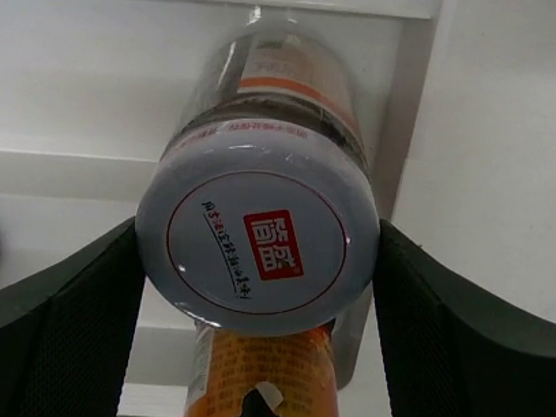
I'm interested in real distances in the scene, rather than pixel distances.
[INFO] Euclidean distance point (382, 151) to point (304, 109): 9.9 cm
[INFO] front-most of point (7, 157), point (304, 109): Point (304, 109)
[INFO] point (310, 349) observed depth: 20.6 cm
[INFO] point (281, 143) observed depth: 11.7 cm
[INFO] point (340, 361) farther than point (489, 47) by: 5.0 cm
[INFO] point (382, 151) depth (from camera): 22.1 cm
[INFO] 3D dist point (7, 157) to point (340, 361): 17.5 cm
